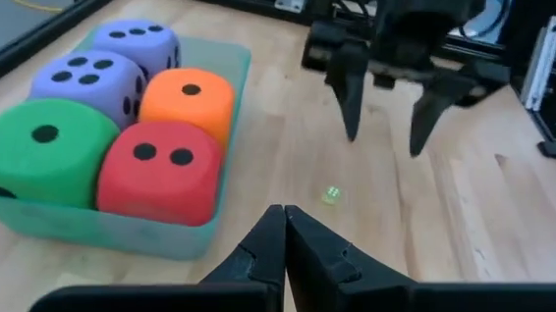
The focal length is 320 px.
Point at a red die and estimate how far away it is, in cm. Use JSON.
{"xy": [159, 172], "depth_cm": 21.5}
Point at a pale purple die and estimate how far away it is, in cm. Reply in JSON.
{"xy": [94, 78], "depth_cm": 26.6}
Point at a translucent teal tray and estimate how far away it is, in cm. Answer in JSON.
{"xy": [177, 241], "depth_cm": 23.0}
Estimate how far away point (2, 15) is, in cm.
185.1
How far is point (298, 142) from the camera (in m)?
0.376
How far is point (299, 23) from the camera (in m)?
0.593
